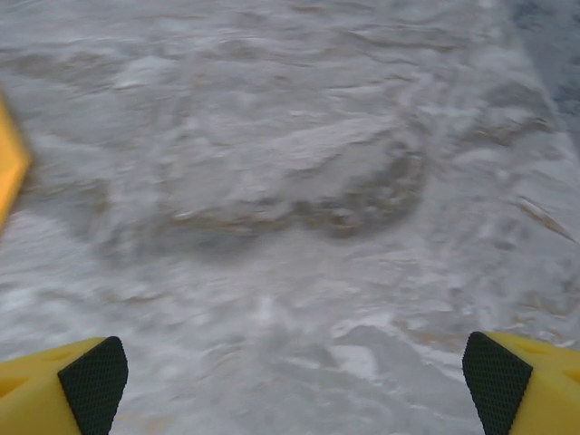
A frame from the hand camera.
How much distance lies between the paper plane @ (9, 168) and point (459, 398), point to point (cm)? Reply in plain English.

~36.0 cm

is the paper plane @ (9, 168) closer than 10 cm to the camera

no

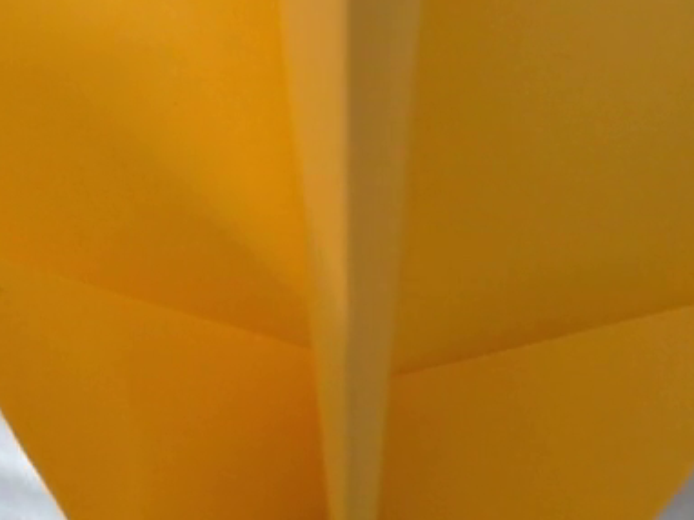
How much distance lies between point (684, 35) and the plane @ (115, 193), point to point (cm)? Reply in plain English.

~6.0 cm

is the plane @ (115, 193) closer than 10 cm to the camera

yes

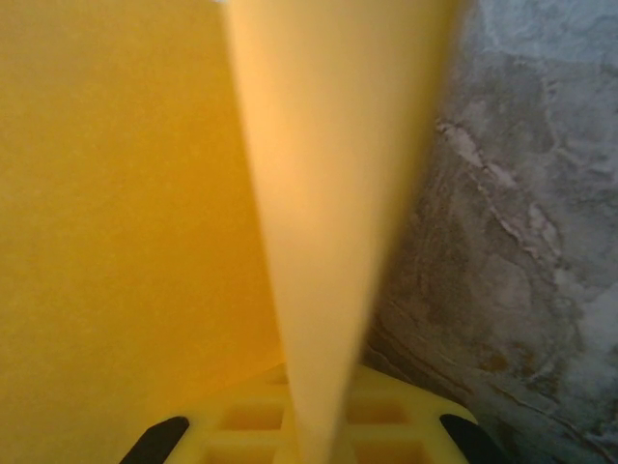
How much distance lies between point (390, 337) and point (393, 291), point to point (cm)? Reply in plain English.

~1.1 cm

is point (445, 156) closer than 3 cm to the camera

no

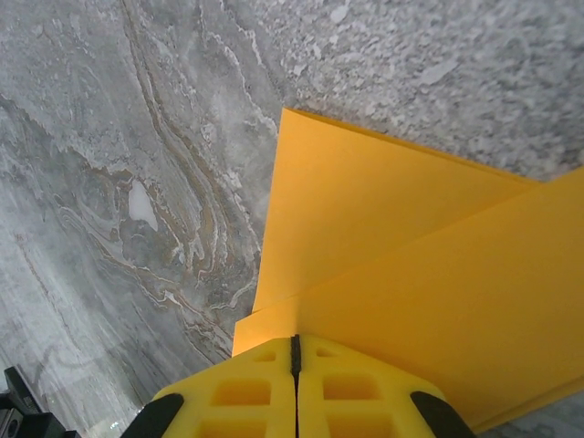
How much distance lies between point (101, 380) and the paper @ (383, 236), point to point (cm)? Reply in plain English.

~22.9 cm

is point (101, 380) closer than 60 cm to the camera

yes

